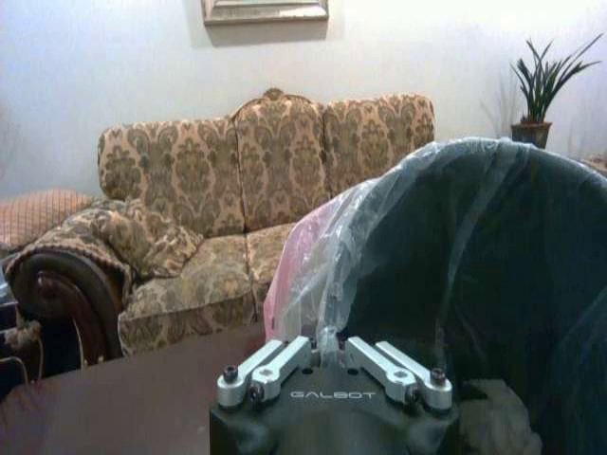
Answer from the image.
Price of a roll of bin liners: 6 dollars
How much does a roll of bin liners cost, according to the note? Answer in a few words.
6 dollars
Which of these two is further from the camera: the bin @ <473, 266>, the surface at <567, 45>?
the surface at <567, 45>
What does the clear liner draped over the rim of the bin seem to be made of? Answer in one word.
Plastic
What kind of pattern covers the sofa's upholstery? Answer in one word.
Damask
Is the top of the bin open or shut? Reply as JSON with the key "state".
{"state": "open"}
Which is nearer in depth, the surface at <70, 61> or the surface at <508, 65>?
the surface at <70, 61>
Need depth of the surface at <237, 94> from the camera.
201cm
